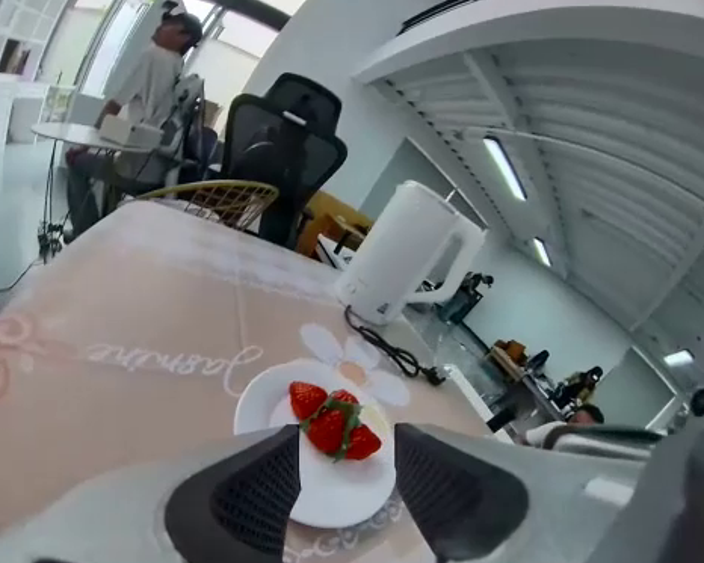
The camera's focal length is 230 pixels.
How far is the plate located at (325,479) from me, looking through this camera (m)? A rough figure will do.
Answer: 0.14 m
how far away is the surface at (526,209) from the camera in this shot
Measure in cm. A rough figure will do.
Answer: 360 cm
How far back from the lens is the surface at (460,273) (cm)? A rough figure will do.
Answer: 39 cm
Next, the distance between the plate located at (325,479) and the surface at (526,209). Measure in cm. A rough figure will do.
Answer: 498 cm
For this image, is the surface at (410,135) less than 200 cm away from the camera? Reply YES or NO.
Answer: NO
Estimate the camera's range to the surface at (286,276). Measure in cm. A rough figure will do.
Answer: 40 cm
